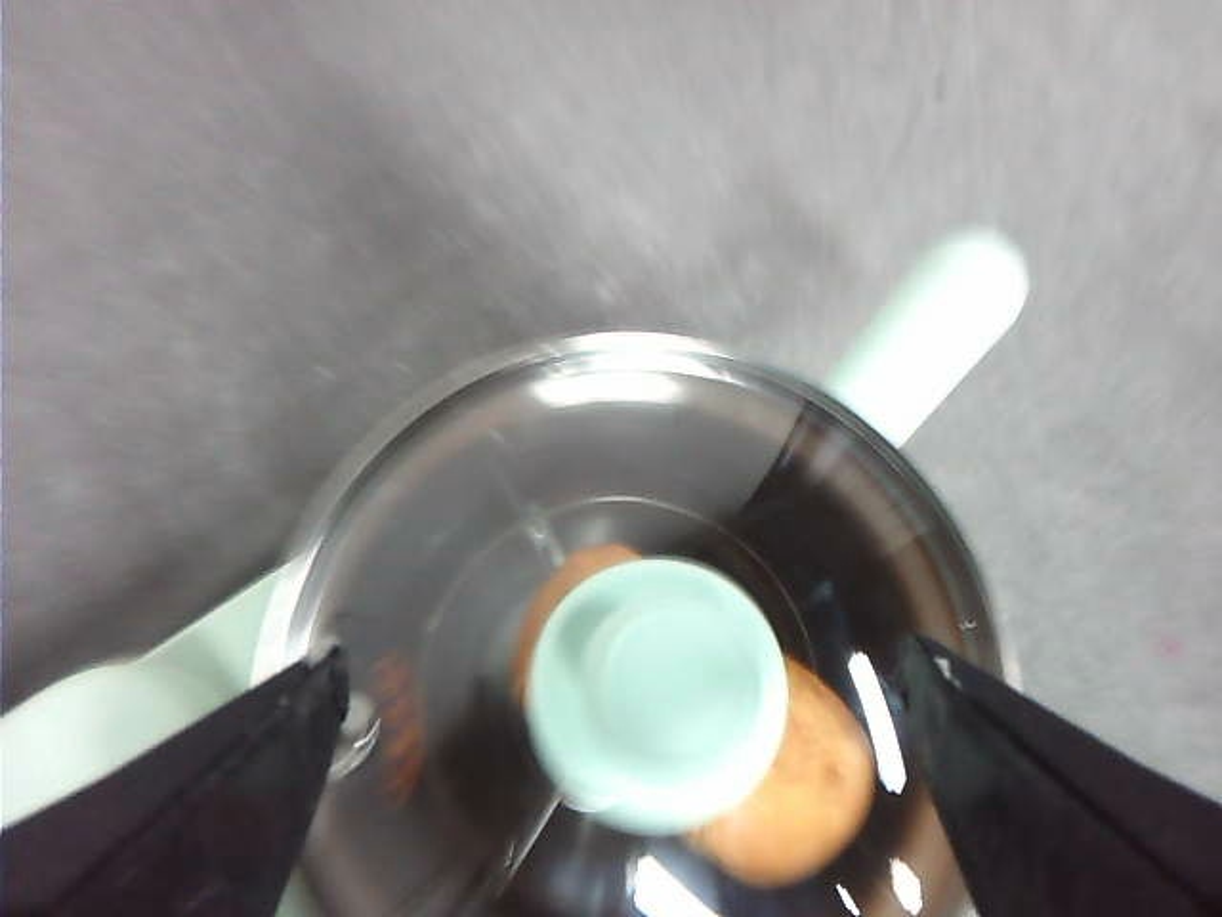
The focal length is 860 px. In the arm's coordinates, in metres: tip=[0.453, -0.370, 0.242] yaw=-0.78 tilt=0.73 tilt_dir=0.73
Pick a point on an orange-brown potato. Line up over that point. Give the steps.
Orange-brown potato: pixel (808, 807)
Where the gripper would land: (624, 686)
Offset right in the picture ≈ 0.045 m
Offset up in the picture ≈ -0.020 m
Picture right, in the arm's axes = (cos(yaw), sin(yaw)) = (cos(-0.78), sin(-0.78)) = (0.711, -0.703)
Picture up, in the arm's axes = (-sin(yaw), cos(yaw)) = (0.703, 0.711)
Move = offset right * picture right + offset up * picture up = 0.045 * (0.711, -0.703) + (-0.020) * (0.703, 0.711) = (0.018, -0.046) m
Goal = tip + move = (0.453, -0.370) + (0.018, -0.046) = (0.471, -0.416) m
Distance to move = sqrt(0.018^2 + (-0.046)^2) = 0.049 m
Lined up before moving (within 0.02 m)? 0.049 >= 0.02, so no
